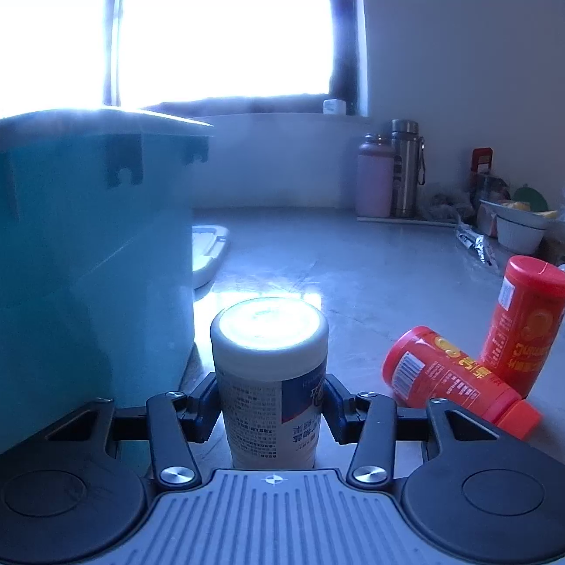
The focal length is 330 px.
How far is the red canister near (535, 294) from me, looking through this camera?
15.1 centimetres, roughly.
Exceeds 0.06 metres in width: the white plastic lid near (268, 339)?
Nope
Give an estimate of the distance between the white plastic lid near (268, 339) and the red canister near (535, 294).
16.2 centimetres or so.
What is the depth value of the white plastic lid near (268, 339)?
The white plastic lid near (268, 339) sits about 11.3 centimetres away.
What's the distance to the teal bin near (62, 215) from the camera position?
Looks like 7.9 centimetres.
